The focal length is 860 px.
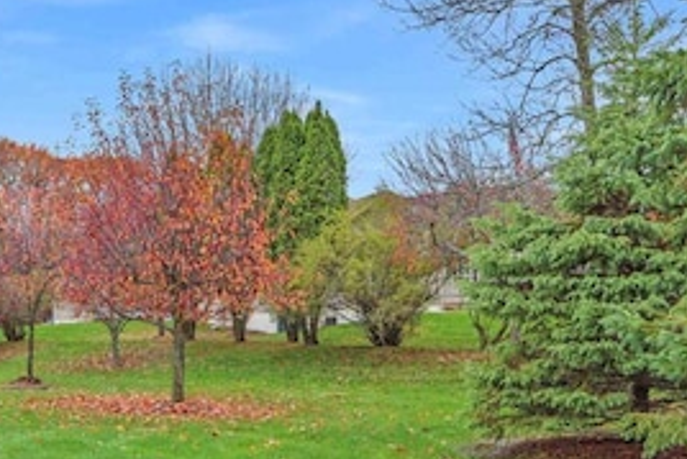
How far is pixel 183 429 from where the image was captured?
9.06m

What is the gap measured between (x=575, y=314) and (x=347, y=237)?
1129 cm

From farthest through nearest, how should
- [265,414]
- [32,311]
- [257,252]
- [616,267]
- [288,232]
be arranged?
[288,232] > [32,311] > [257,252] > [265,414] > [616,267]

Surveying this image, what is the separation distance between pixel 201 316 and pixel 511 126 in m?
5.43

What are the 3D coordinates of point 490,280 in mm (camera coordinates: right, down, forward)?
(1309, 489, 8164)

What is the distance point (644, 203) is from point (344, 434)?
12.1 ft

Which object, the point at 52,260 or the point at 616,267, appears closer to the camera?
the point at 616,267

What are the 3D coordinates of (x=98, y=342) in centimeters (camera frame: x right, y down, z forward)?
(-671, 308, 2258)

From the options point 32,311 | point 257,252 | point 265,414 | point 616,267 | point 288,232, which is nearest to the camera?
point 616,267

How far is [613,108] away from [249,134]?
1607 centimetres

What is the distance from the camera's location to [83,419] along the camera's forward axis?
9.80 m

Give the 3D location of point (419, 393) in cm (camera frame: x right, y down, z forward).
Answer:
(109, 249, 1308)

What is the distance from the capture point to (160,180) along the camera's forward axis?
11739 mm

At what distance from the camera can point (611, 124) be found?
8.05 meters

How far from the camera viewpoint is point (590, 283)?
767 centimetres

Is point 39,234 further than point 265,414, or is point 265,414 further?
point 39,234

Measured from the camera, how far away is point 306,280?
1835 centimetres

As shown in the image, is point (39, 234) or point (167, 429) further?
point (39, 234)

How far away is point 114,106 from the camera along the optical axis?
15.8 m

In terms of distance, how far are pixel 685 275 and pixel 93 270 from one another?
8613 mm

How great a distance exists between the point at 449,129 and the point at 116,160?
6877mm

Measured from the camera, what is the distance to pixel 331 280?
60.1ft

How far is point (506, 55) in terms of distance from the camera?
536 inches
